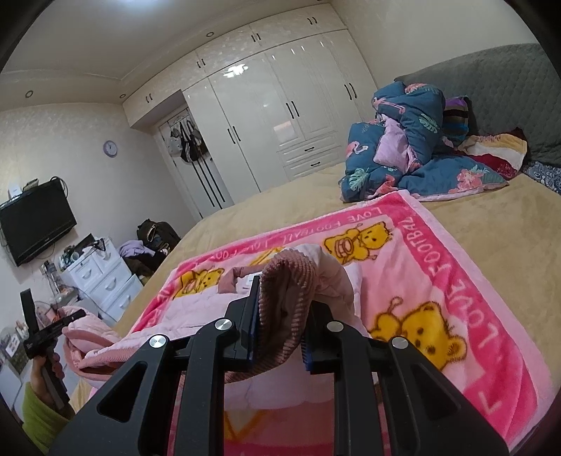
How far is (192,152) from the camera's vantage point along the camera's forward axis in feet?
10.211

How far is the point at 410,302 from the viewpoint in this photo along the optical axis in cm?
33.9

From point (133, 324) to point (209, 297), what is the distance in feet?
1.581

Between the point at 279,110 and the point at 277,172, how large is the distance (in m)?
0.815

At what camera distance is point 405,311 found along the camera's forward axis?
326 millimetres

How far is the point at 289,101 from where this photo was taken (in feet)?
7.602

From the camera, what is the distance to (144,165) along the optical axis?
2651 millimetres

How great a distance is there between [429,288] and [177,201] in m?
3.634

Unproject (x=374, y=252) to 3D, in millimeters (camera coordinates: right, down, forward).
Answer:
(252, 59, 527)

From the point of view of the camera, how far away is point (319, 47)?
6.456 ft

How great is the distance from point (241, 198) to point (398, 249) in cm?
255.3

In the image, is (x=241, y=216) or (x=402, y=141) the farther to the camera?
(x=241, y=216)

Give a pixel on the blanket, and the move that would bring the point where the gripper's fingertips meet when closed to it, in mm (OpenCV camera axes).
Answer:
[455, 281], offset (351, 64, 182)

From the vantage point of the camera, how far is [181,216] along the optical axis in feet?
10.792

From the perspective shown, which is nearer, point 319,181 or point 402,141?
point 402,141

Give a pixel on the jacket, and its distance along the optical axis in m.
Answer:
[196, 305], 0.510 m

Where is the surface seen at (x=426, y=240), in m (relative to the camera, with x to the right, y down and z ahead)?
(0.384, 0.027, 0.465)

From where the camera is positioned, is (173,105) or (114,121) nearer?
(114,121)

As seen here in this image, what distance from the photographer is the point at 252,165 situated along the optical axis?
2672mm
